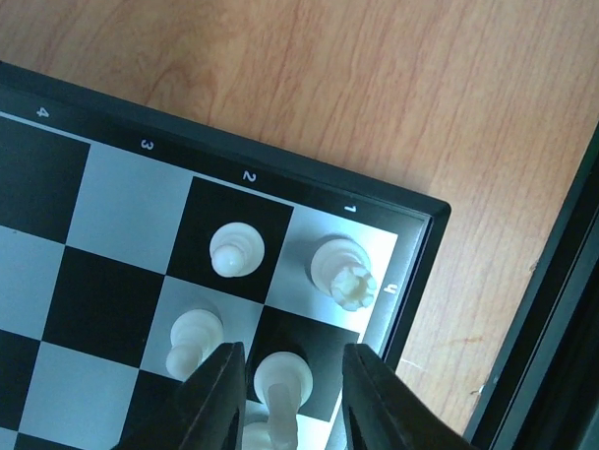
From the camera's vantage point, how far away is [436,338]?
0.140 m

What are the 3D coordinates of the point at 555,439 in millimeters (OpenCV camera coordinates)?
(103, 87, 155)

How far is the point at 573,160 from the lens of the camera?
13.4 centimetres

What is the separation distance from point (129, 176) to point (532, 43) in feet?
0.454

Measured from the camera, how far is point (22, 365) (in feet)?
0.387

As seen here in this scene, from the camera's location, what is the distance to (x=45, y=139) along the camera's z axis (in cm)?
11.2

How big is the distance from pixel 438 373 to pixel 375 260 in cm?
5.6

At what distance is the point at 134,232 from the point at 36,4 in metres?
0.082

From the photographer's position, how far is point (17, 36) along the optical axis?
0.123 meters

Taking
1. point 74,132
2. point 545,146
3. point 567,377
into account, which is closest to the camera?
point 74,132

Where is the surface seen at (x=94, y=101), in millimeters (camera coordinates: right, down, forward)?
(-60, -36, 112)

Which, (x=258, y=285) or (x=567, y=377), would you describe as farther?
(x=567, y=377)

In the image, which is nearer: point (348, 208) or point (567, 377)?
point (348, 208)

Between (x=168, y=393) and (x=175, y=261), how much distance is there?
43 mm

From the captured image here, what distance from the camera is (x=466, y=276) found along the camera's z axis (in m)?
0.138

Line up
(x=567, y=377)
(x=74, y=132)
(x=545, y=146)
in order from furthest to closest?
(x=567, y=377)
(x=545, y=146)
(x=74, y=132)

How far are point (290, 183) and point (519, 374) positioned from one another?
0.132 meters

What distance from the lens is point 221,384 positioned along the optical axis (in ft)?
0.237

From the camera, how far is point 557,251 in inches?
6.35

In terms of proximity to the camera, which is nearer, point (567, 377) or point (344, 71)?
point (344, 71)

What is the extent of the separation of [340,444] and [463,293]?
0.067 meters

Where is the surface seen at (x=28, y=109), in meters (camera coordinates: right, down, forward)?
(-0.080, -0.034, 0.111)

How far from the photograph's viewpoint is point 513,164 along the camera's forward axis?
134mm
